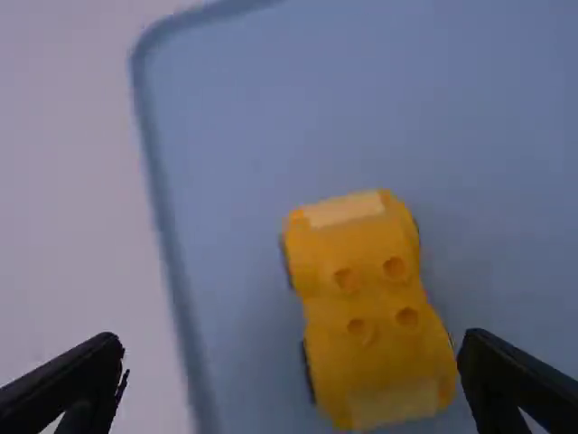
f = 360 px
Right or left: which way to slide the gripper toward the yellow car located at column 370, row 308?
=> Right
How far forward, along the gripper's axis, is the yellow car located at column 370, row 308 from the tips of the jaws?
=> 29 mm
